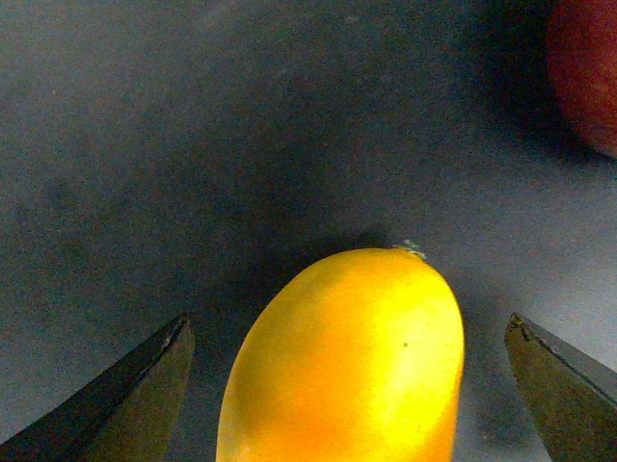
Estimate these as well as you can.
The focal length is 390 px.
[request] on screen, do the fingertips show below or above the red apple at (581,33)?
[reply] Below.
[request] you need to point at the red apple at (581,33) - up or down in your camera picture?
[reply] Up.
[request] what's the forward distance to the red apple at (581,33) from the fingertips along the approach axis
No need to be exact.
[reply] 2 cm.
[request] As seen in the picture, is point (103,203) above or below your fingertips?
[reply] Above.
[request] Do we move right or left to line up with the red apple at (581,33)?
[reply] Right.
